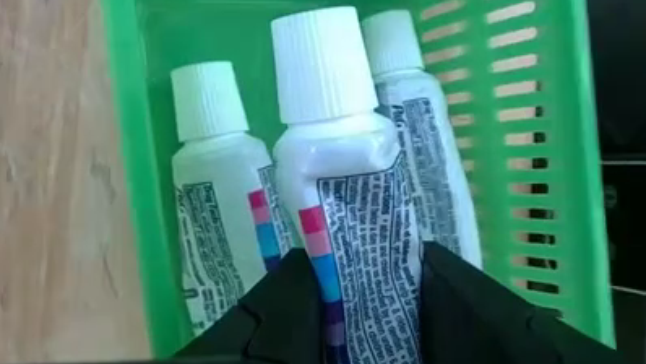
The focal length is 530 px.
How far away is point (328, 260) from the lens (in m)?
0.091

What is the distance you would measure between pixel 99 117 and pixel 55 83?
0.041ft

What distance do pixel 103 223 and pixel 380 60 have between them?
3.33 inches

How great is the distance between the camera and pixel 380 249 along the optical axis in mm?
91

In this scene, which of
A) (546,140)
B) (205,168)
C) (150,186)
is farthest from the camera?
(546,140)

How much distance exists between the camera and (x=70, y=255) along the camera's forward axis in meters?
0.128

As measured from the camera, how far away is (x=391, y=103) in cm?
14.3

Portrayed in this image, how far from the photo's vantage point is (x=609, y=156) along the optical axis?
0.174m

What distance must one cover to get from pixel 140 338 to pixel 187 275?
1.19 inches

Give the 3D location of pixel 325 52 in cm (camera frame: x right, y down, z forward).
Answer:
(0.0, -2.2, 9.1)

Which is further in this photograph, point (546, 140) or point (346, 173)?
point (546, 140)

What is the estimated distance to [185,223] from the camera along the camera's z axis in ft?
0.387

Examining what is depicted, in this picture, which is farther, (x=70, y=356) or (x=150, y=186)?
(x=70, y=356)

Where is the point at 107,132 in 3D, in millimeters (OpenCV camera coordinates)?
(-54, -12, 131)

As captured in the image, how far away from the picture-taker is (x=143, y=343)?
0.137m

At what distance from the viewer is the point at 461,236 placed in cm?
14.1

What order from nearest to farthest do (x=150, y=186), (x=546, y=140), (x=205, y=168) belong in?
(x=150, y=186) < (x=205, y=168) < (x=546, y=140)

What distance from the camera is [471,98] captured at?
15.1cm

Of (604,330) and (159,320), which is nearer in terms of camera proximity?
(159,320)

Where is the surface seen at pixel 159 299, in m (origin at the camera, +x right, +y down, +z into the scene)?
(-0.025, 0.018, 0.082)

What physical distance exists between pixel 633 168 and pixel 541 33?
0.208ft

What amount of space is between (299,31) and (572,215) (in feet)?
0.284
